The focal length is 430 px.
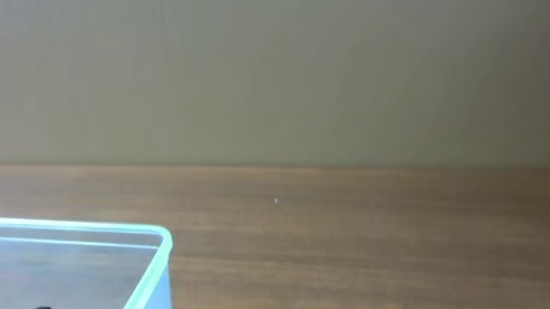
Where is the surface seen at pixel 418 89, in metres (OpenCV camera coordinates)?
(0.196, -0.088, 0.587)

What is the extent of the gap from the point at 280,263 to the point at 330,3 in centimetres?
33.8

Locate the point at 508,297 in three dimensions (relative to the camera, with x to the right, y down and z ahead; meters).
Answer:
(0.204, 0.125, 0.365)

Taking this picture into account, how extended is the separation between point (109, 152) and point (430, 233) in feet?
1.613

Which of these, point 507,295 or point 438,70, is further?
point 438,70

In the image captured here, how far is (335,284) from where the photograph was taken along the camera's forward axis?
0.388 m

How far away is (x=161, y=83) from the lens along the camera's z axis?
622 millimetres

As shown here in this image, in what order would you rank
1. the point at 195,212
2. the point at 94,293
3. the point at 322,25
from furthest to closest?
the point at 322,25
the point at 195,212
the point at 94,293

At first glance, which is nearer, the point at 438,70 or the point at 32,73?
the point at 438,70

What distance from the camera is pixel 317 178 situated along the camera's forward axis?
1.960 ft

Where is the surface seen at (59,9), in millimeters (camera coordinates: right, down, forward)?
(-300, -201, 595)

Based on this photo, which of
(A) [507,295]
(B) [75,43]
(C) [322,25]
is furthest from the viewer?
(B) [75,43]

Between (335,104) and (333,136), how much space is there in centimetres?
4.9

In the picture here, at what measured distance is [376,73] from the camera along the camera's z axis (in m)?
0.585

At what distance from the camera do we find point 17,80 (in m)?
0.644

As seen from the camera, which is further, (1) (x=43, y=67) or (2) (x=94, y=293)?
(1) (x=43, y=67)

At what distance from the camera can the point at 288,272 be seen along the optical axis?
40.7cm

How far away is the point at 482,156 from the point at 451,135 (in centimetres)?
5.8

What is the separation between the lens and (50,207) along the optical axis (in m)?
0.546

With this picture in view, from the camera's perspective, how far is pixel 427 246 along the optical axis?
0.439m

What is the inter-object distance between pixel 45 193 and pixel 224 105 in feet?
0.921

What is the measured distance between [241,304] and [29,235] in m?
0.181

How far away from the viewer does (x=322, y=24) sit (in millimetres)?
566
